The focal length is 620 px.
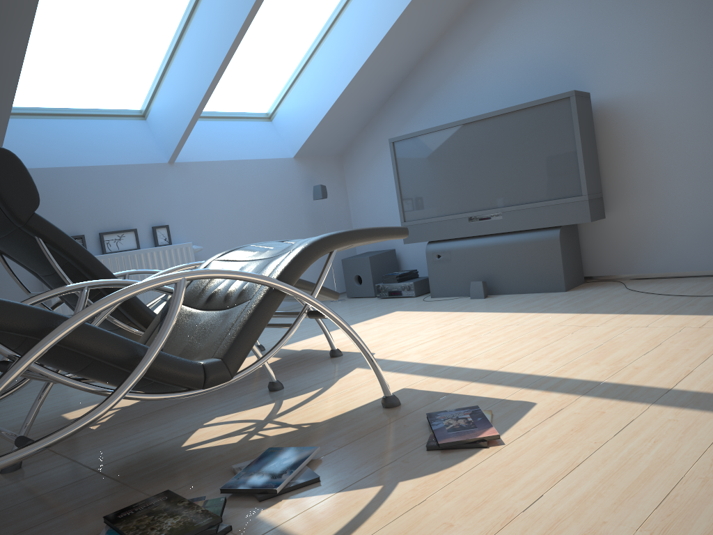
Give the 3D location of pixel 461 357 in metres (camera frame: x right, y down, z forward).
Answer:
(0.53, 0.45, 3.08)

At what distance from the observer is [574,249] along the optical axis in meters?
4.81

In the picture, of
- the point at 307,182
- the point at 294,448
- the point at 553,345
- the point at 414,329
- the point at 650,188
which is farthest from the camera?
the point at 307,182

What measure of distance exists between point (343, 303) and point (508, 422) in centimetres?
399

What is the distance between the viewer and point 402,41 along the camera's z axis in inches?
212

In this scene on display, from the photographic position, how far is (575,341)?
3.04 metres

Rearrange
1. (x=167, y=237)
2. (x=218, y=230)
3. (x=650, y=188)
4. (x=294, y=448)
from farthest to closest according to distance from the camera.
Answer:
(x=218, y=230)
(x=167, y=237)
(x=650, y=188)
(x=294, y=448)

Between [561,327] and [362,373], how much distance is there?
1169 millimetres

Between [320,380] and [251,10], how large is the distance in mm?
2634

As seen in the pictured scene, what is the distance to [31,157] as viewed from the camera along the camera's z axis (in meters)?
4.60

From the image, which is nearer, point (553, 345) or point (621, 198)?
point (553, 345)

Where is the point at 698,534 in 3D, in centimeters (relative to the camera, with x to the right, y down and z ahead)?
(70, 54, 126)

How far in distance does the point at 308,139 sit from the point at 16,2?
3.08m

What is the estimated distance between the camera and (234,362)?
6.57 ft

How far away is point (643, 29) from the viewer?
14.4 feet

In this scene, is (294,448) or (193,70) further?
(193,70)

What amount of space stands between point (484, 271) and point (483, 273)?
18mm

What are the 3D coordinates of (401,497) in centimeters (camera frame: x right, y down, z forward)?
(12, 61, 163)

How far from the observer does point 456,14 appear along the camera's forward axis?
5408 millimetres

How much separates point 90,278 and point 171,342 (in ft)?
2.08

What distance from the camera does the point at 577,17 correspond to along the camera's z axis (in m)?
4.71

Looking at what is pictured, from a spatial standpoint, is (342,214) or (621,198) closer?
(621,198)

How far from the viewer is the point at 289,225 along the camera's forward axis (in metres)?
6.18
